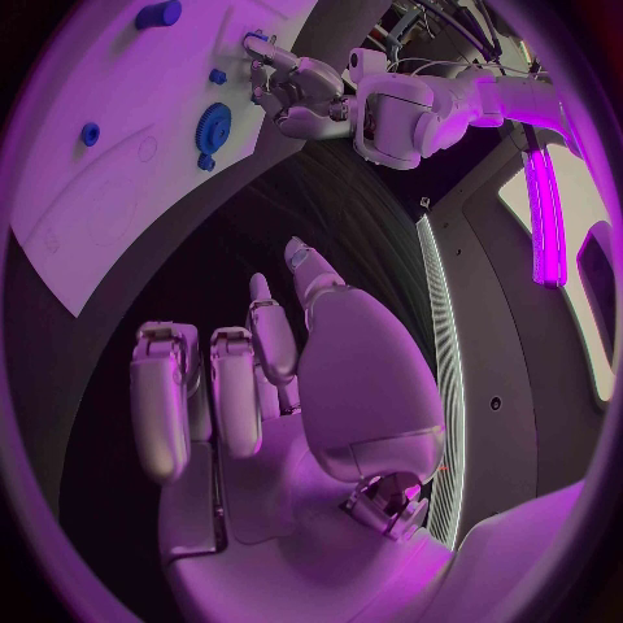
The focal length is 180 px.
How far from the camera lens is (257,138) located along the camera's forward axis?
0.299m

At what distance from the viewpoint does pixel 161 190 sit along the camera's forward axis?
0.154 meters

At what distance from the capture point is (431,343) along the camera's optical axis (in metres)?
1.297

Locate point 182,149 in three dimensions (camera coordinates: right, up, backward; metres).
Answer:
(-0.154, 0.160, -0.147)

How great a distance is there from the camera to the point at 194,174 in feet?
0.648

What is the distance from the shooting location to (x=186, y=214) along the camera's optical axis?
0.246m

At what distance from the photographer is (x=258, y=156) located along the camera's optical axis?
36.4 cm

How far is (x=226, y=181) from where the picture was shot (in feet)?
1.008

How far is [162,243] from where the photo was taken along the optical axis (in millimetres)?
222

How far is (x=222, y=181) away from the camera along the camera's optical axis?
0.295 metres
